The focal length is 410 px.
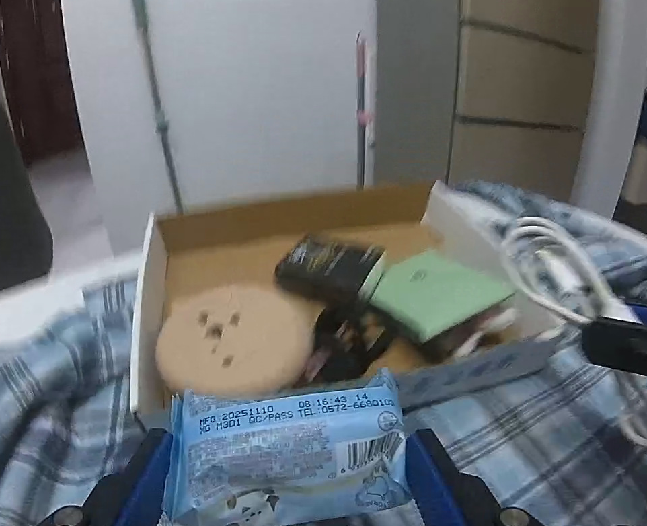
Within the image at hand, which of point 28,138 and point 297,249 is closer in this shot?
point 297,249

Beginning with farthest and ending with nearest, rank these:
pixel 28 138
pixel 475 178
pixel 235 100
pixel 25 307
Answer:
pixel 28 138
pixel 235 100
pixel 475 178
pixel 25 307

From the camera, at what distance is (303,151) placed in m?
1.41

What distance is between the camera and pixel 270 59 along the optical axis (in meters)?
1.20

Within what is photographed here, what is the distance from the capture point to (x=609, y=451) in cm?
18.7

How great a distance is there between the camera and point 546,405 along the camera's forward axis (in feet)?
0.71

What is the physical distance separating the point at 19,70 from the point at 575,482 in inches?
169.52

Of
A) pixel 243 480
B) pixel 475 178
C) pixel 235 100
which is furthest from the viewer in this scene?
pixel 235 100

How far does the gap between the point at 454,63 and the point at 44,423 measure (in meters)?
1.07

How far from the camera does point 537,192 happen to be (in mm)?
1178

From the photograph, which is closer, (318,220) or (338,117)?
(318,220)

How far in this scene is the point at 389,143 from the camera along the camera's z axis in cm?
137.0

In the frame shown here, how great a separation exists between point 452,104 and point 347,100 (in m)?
0.48

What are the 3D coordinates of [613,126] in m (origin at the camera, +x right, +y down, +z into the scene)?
(1.107, -0.570, 1.240)

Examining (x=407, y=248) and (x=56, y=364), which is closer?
(x=56, y=364)

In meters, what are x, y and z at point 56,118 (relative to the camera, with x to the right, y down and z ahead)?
(-2.414, -1.454, 3.104)

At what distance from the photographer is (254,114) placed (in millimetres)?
1277

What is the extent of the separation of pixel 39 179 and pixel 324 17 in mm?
2959

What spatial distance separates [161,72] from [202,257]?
1.04 metres

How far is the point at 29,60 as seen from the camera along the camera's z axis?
2722 millimetres

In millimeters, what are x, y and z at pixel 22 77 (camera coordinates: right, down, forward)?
(-2657, -1849, 2774)

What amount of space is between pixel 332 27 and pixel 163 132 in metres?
0.64

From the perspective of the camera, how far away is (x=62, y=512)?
0.06 meters
